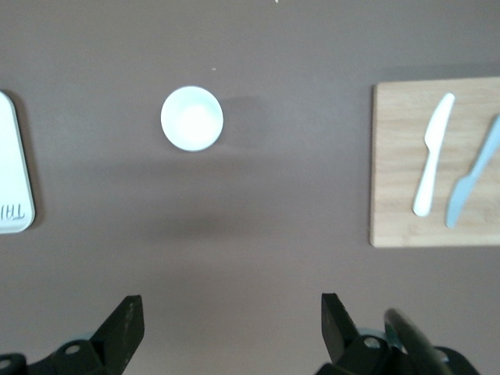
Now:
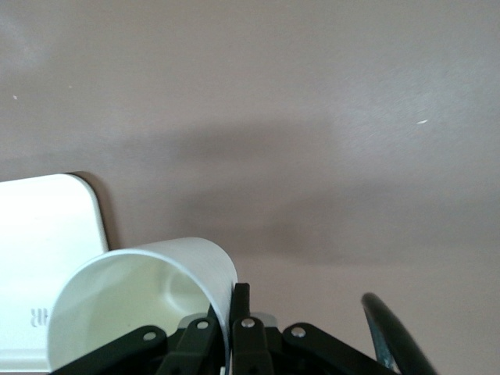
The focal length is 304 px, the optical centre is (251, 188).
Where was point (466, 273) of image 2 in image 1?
[239, 158]
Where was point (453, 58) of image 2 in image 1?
[228, 35]
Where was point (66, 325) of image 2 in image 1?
out of view
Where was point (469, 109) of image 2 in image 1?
[237, 64]
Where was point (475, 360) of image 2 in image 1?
[246, 212]
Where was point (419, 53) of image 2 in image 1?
[211, 30]
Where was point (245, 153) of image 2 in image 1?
[115, 82]
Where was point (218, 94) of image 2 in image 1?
[99, 44]
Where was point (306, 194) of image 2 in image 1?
[151, 109]
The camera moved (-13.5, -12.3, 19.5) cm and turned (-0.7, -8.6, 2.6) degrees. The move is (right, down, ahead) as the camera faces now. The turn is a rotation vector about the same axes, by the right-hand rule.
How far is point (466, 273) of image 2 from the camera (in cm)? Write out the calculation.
Same point in image 1: (239, 158)
Lens distortion: small
Corrected for the turn = (239, 158) rotated by (0.7, 8.6, -2.6) degrees = (283, 154)
Parallax in x = 283 - 466 = -183 px
Pixels from centre = 283 - 251 = 32 px
Depth = (focal length · move right - pixels from centre · move ahead) / parallax = (304 · (-13.5) - 32 · 19.5) / (-183) = (-4104 - 624) / (-183) = -4728 / (-183) = 25.8 cm
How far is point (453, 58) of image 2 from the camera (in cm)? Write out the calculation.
Same point in image 1: (228, 35)
Lens distortion: small
Corrected for the turn = (228, 35) rotated by (0.7, 8.6, -2.6) degrees = (267, 31)
Parallax in x = 267 - 453 = -186 px
Pixels from centre = 267 - 251 = 16 px
Depth = (focal length · move right - pixels from centre · move ahead) / parallax = (304 · (-13.5) - 16 · 19.5) / (-186) = (-4104 - 312) / (-186) = -4416 / (-186) = 23.7 cm
